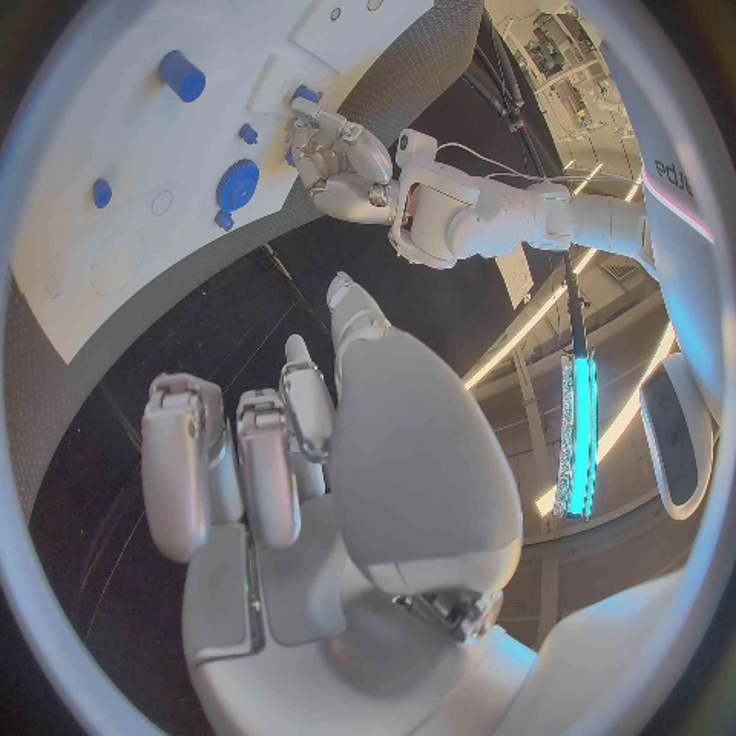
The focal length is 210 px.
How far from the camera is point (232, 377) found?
73.1 cm

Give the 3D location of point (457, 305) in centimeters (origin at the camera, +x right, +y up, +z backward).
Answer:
(53.6, 27.4, -106.1)

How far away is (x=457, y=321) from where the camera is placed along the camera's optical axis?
1.096 metres

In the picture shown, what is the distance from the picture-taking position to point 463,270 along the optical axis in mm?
978

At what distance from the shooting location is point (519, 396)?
237.3 cm

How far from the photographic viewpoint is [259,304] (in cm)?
84.0

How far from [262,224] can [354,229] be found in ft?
2.122

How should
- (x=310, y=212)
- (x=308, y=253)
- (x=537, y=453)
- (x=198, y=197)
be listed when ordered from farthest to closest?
(x=537, y=453) > (x=308, y=253) > (x=310, y=212) > (x=198, y=197)

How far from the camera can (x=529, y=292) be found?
102.8 centimetres

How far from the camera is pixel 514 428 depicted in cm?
237.6

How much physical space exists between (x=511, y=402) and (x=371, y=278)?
2.639 metres

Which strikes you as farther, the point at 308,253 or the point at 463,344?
the point at 463,344

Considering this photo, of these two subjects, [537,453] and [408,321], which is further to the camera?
[537,453]

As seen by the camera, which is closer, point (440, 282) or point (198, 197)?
point (198, 197)

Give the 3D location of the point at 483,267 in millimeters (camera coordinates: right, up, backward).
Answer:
(667, 436, -963)

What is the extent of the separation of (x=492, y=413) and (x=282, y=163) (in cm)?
328.7

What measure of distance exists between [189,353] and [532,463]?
3.436 m

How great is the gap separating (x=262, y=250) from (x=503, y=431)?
10.628ft

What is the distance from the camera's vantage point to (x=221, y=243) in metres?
0.270

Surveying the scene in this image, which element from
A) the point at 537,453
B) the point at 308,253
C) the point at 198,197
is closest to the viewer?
the point at 198,197

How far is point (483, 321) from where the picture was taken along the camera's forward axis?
1.094 metres

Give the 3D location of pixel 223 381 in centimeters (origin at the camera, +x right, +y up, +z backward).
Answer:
(-54.6, -4.4, -70.6)

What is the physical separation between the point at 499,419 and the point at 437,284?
7.866 feet
